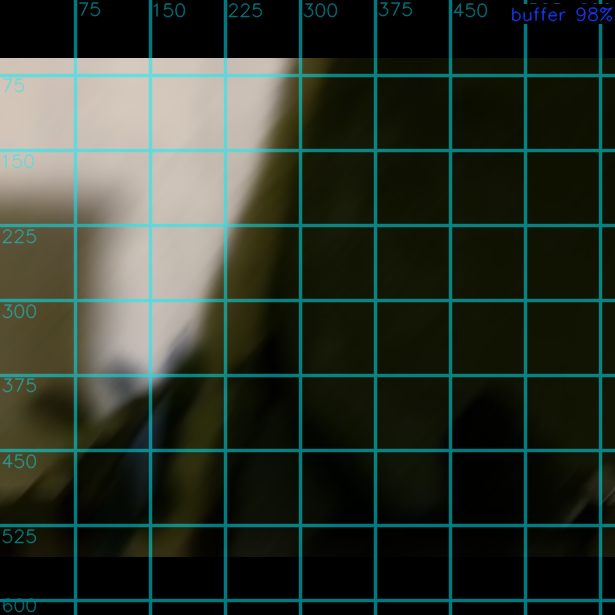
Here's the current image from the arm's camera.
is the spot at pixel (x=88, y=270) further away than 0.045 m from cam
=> Yes.
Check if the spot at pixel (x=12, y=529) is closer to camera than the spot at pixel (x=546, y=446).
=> Yes.
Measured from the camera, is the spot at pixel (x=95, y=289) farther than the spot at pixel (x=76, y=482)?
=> Yes.
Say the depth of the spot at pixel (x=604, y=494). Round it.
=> Approximately 0.06 m.
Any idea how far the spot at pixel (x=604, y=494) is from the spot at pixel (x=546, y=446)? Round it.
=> Approximately 0.02 m.
